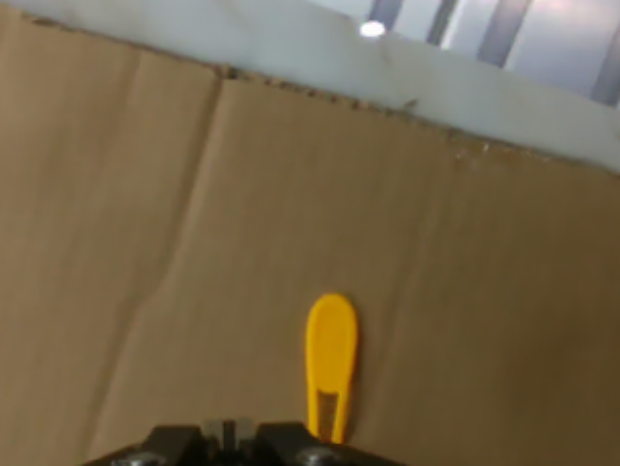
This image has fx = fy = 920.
Give the depth of the point at (224, 259) relative to the camera. In cm, please. Answer in JSON.
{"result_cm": 31.2}
How far are the point at (454, 190) and the point at (442, 220) from each other in cm? Answer in JSON.
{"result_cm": 1.1}
Estimate the distance between the camera and the point at (407, 192). In cm, please. Answer in JSON.
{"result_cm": 31.2}
Would the point at (454, 190) be more than 59 cm from the camera in this shot? Answer in JSON.
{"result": false}
distance from camera to the point at (442, 220) in cm? Answer in JSON.
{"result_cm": 31.2}
What's the camera depth reading for the point at (76, 114) in cm? Answer in JSON.
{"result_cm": 31.1}
